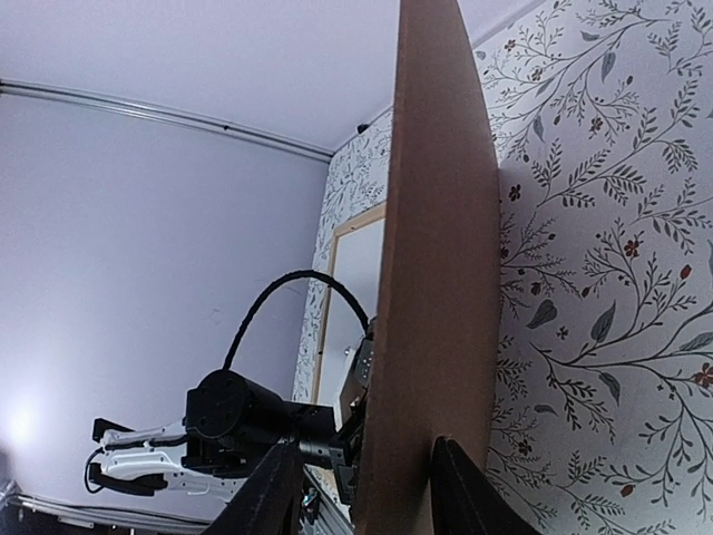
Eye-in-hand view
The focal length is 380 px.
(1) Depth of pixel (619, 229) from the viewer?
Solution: 23.6 cm
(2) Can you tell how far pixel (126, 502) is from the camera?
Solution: 70.7 cm
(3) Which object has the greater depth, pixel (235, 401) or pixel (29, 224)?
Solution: Pixel (29, 224)
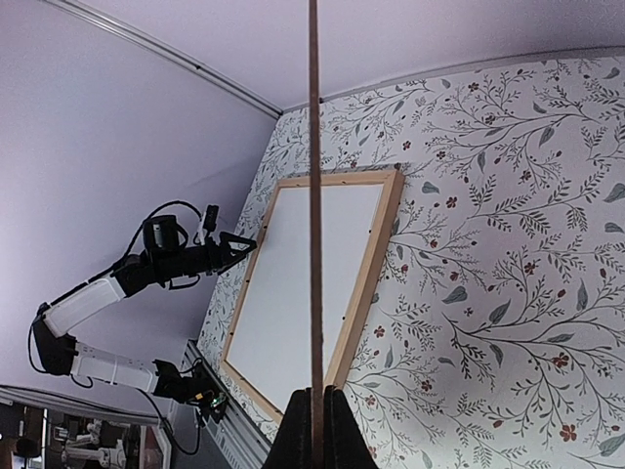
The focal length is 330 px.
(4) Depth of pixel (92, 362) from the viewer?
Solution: 53.5 cm
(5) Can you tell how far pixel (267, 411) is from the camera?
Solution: 53.6 cm
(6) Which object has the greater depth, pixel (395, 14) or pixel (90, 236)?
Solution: Pixel (90, 236)
